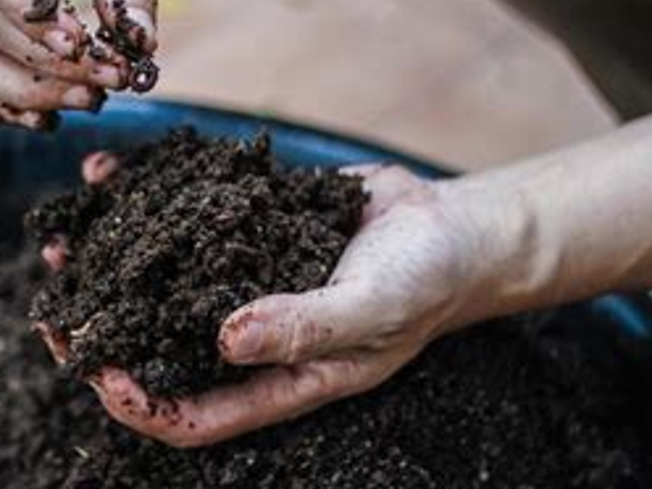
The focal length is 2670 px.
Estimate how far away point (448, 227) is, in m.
0.95
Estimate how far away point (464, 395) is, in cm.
98.0
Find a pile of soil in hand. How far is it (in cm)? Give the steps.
Position in the image: (185, 253)
Edge pixels: (40, 322), (356, 177)
Span in pixels = √((356 − 40)² + (322 − 177)²) = 348 px
Real span ≈ 12.0 cm
Distance from the camera = focal length × real span / span in pixels = 2670 × 12.0 / 348 = 92.1 cm
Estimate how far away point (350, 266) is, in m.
0.93
